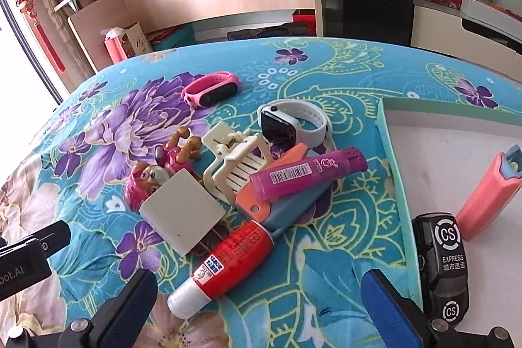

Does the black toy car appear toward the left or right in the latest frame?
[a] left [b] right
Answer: [b] right
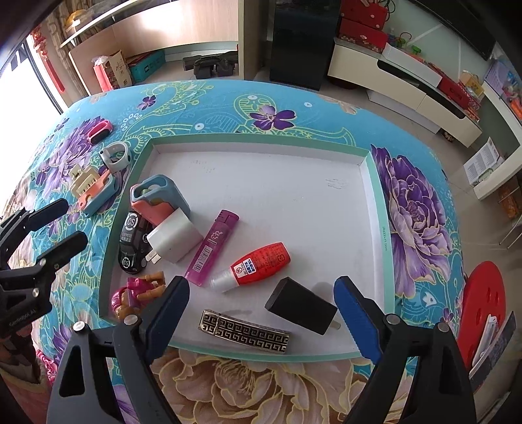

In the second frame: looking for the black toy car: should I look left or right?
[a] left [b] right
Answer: [a] left
